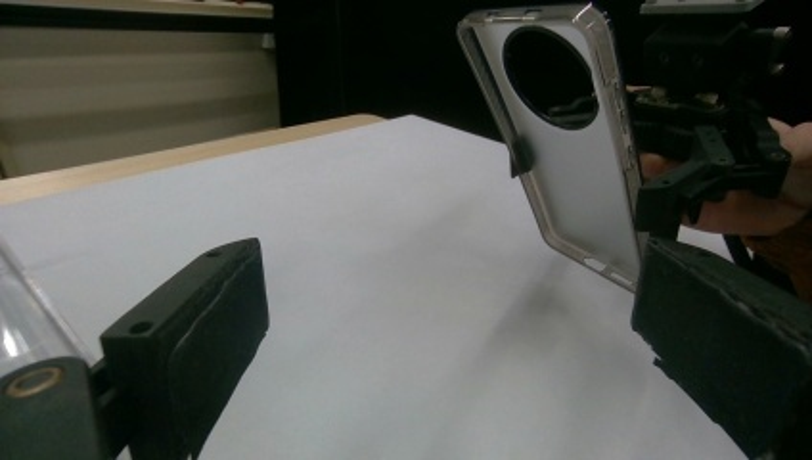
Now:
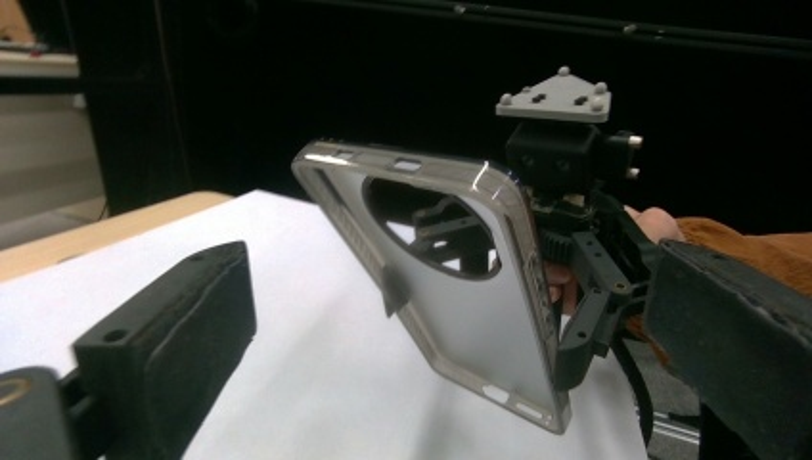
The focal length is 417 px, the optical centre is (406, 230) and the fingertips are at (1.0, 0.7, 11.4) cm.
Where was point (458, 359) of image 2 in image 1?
[568, 235]
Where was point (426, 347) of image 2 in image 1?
[542, 222]
